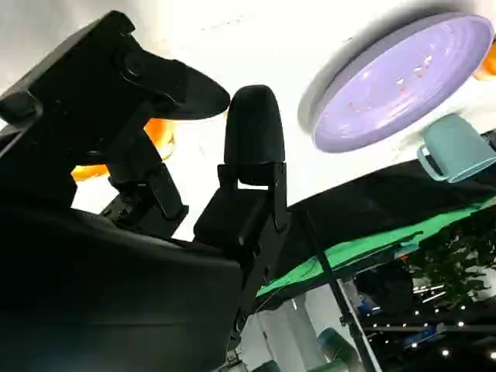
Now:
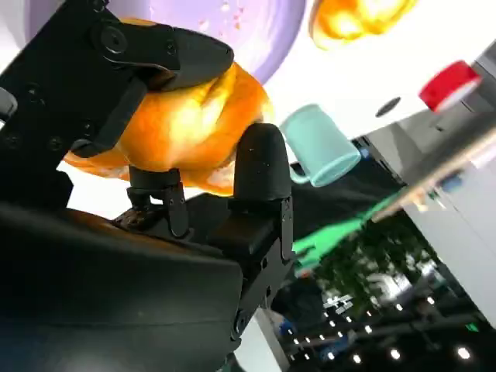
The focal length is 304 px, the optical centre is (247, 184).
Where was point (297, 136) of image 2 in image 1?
[437, 142]
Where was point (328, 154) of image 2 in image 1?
[469, 158]
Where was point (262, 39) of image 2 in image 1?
[434, 78]
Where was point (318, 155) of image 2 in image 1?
[457, 156]
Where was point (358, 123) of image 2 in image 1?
[493, 124]
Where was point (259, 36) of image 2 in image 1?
[432, 76]
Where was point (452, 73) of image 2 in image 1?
out of view
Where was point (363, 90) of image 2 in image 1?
out of view
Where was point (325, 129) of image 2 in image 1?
[466, 135]
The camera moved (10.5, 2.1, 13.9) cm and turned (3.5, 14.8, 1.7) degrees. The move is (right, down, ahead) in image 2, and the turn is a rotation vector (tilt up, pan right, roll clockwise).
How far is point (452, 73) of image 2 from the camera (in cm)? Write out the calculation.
Same point in image 1: out of view, so can't triangulate
Estimated depth ≈ 53.8 cm
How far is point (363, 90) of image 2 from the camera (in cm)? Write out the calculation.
Same point in image 1: out of view, so can't triangulate
Estimated depth ≈ 44.8 cm
